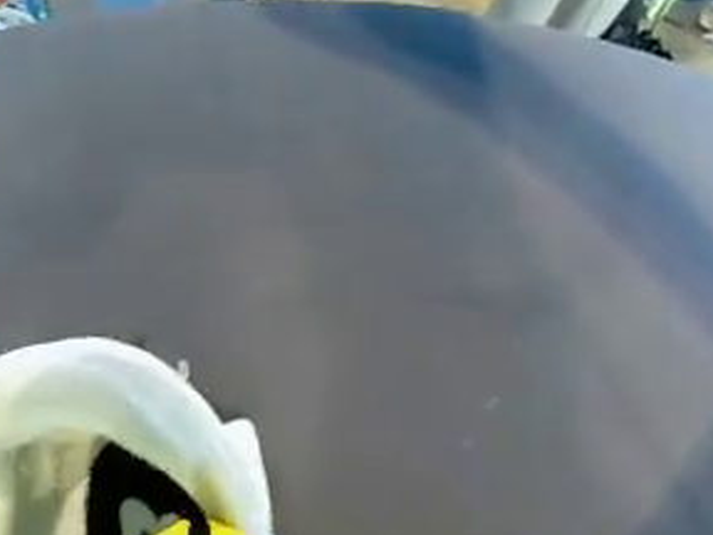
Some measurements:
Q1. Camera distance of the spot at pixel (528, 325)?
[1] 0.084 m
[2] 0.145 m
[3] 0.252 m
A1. 3

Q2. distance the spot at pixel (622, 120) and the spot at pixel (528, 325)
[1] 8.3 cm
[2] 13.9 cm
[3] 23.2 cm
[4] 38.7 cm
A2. 3

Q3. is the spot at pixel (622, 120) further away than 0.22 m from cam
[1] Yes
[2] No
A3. 1

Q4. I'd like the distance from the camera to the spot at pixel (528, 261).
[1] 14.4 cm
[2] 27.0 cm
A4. 2

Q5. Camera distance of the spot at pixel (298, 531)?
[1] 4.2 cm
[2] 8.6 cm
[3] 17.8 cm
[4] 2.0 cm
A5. 3

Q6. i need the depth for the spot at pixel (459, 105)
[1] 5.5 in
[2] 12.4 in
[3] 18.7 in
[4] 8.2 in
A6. 2

